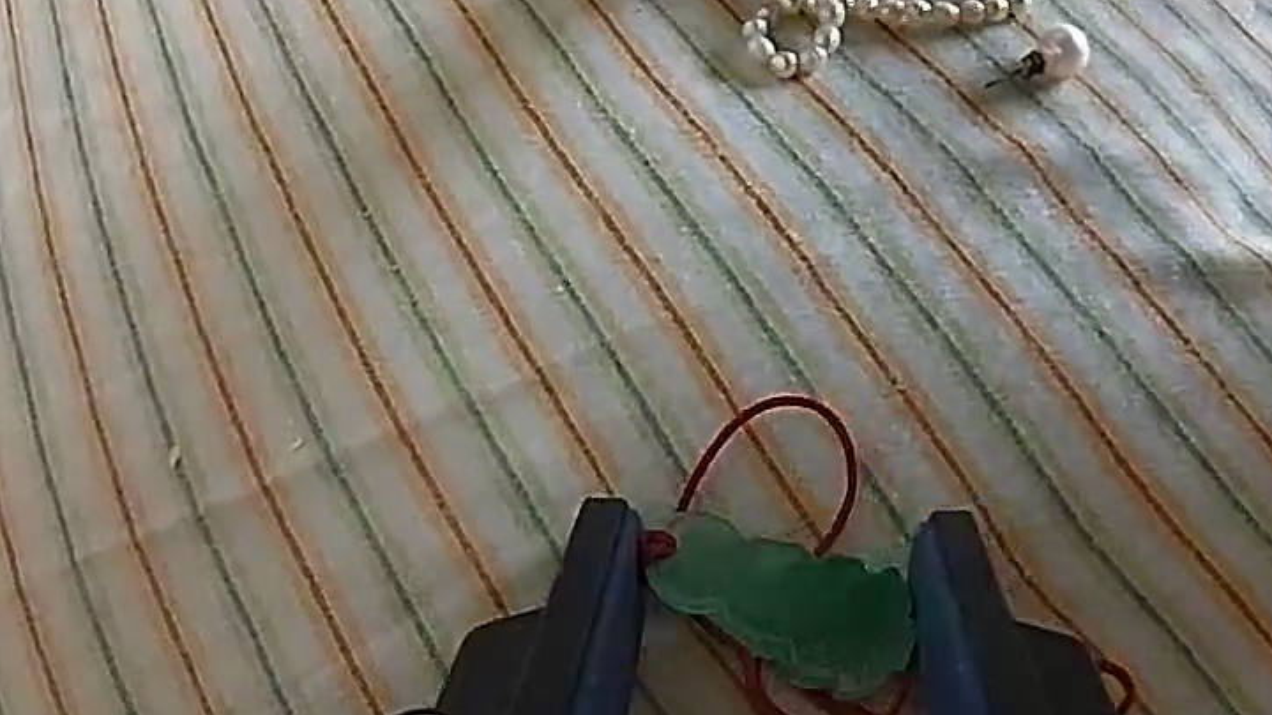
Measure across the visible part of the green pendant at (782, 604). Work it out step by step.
Real span ≈ 1.4 cm
Edge pixels: (766, 661), (799, 545)
Span in the image = √((799 - 766)² + (661 - 545)²) = 121 px
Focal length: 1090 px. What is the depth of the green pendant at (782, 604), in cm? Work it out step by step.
Distance = focal length × real span / span in the image = 1090 × 1.4 / 121 = 12.6 cm
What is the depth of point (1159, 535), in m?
0.129
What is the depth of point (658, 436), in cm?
13.2
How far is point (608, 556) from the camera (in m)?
0.104
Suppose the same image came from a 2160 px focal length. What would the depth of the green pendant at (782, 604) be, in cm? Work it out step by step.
Distance = focal length × real span / span in the image = 2160 × 1.4 / 121 = 25.0 cm
